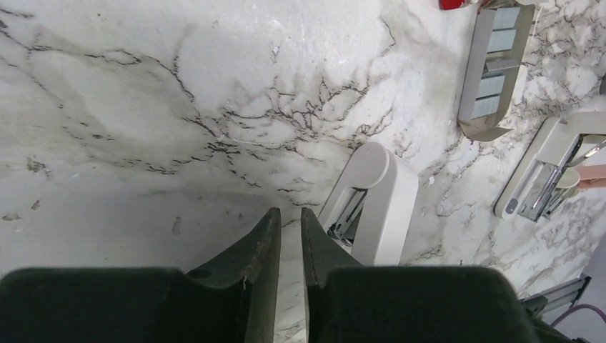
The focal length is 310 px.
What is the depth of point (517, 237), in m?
0.362
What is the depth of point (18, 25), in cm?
8.9
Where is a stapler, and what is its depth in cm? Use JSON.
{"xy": [366, 211], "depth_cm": 15.6}
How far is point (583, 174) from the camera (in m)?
0.321
